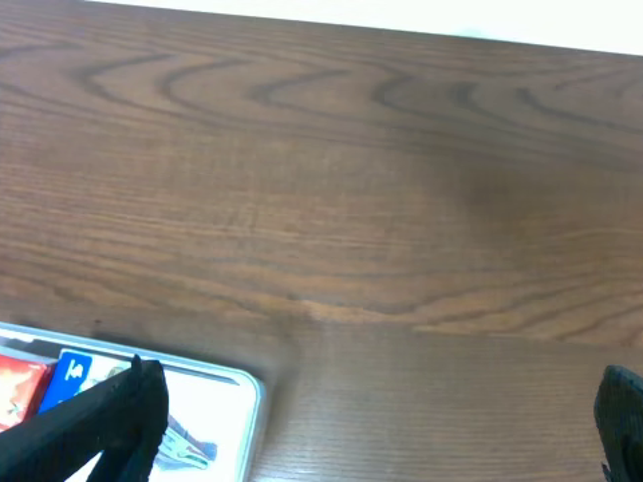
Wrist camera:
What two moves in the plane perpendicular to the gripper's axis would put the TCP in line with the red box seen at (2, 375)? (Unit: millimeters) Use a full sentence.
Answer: It's 310 millimeters left and 176 millimeters down in the gripper's frame.
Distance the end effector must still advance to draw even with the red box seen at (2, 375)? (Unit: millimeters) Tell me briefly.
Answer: Approximately 199 millimeters.
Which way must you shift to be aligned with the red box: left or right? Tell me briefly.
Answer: Left, that's it.
